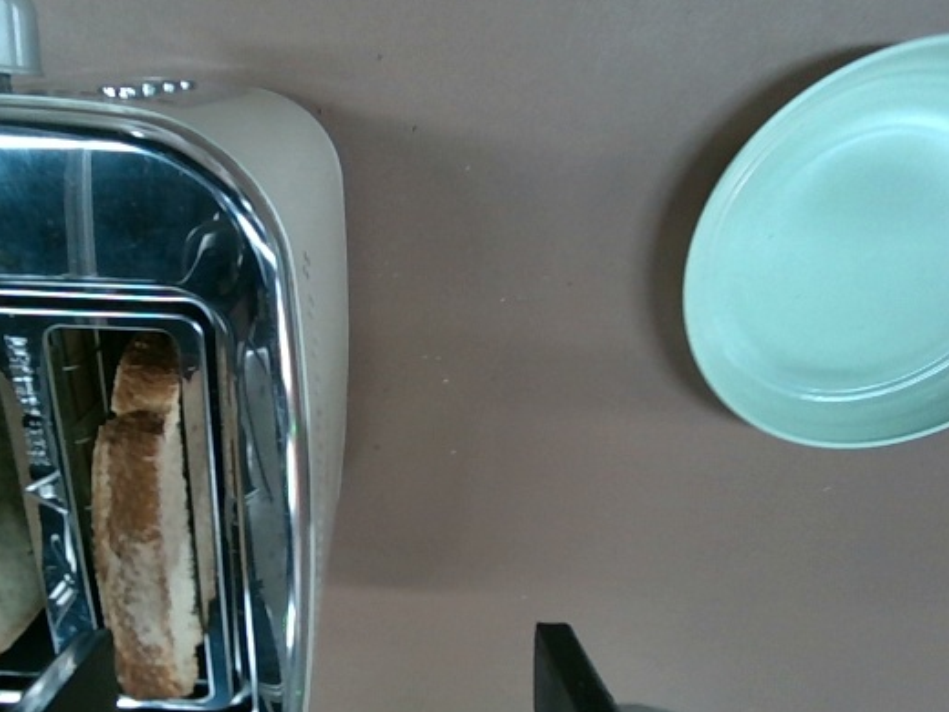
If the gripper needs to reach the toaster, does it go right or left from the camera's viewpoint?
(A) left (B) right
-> (A) left
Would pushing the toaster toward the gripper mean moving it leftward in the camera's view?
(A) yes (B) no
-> (B) no
